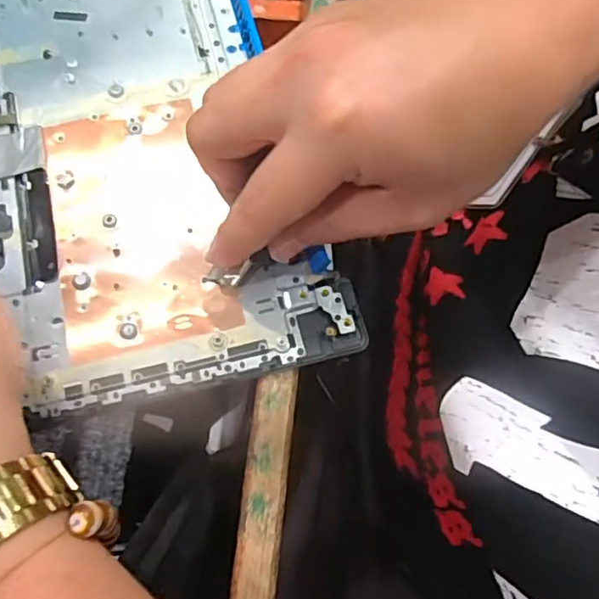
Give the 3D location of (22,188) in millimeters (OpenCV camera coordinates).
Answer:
(-139, -56, 280)

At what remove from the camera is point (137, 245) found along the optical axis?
0.274 metres

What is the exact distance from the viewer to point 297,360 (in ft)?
0.856

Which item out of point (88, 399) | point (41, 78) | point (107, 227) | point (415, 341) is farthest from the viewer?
point (415, 341)

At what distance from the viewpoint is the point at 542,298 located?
0.940 feet

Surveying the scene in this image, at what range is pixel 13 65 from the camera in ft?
1.000

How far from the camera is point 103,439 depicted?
24.8cm

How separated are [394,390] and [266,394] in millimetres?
135

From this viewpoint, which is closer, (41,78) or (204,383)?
(204,383)

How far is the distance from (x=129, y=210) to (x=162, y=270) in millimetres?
37

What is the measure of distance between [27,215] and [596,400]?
10.28 inches

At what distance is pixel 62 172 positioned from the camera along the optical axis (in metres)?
0.284

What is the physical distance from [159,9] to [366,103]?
0.646 ft

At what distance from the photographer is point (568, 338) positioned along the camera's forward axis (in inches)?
10.21

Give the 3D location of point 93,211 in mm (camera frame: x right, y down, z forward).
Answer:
(-102, -43, 278)

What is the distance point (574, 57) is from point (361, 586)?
0.342 metres

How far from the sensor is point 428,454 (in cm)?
33.9

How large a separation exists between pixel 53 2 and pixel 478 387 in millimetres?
310

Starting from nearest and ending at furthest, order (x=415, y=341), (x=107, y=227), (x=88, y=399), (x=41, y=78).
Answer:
(x=88, y=399), (x=107, y=227), (x=41, y=78), (x=415, y=341)

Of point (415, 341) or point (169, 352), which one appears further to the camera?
point (415, 341)

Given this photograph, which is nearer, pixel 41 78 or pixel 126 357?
pixel 126 357

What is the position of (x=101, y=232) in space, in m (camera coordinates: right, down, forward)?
(-0.097, -0.032, 0.275)

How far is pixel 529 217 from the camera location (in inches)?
12.62
